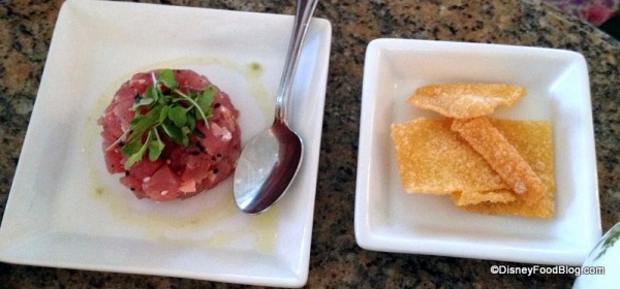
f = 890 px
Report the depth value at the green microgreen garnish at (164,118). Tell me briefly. 47.3 cm.
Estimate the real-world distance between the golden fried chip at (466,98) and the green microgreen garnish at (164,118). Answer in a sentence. My estimate is 16.3 cm.
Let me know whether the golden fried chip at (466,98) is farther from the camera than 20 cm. yes
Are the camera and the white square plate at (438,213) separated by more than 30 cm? yes
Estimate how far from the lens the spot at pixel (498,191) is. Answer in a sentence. Its depth is about 46.9 cm.
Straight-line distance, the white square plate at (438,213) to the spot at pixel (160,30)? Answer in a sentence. It comes to 19.7 cm.
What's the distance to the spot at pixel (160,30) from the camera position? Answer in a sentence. It's roughly 53.2 cm from the lens.
